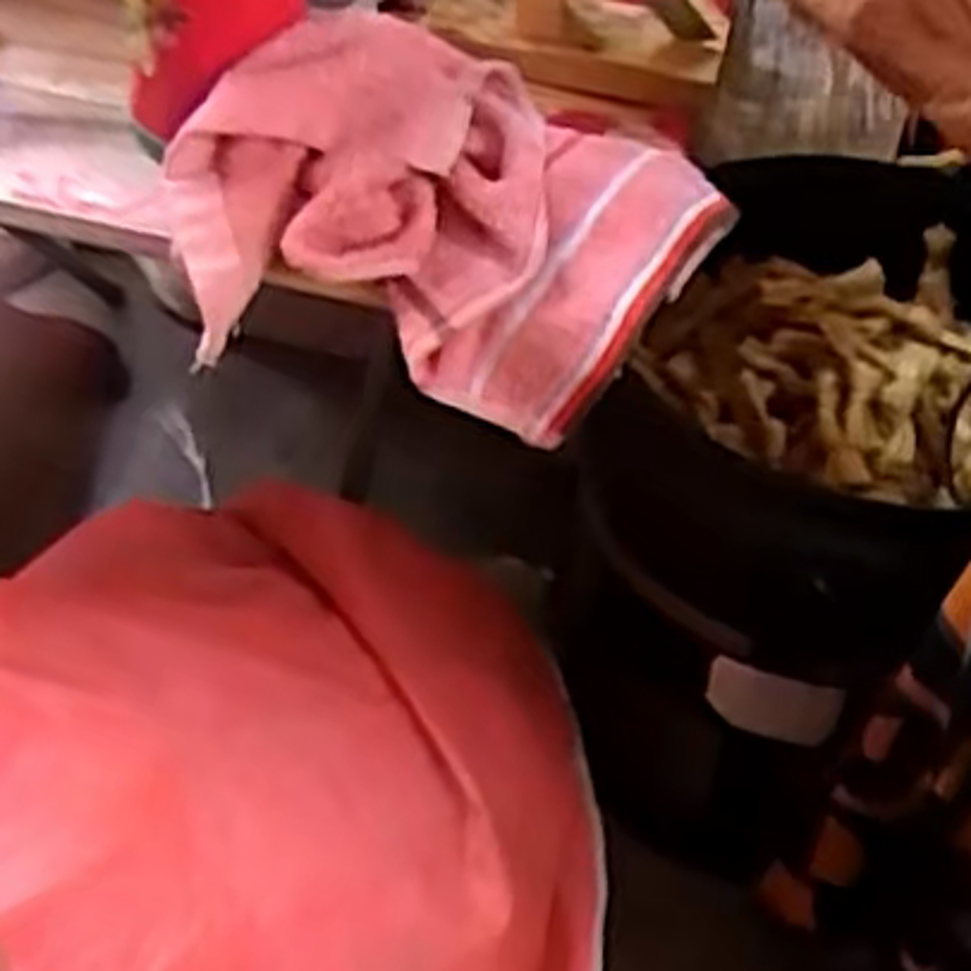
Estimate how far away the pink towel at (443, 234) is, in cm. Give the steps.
Edge pixels: (175, 132), (632, 343)
Real size ≈ 21.5 cm
Size in the image = √((632 − 175)² + (343 − 132)²) = 503 px
Focal length ≈ 1510 px
Distance = focal length × real size / size in the image = 1510 × 21.5 / 503 = 64.5 cm
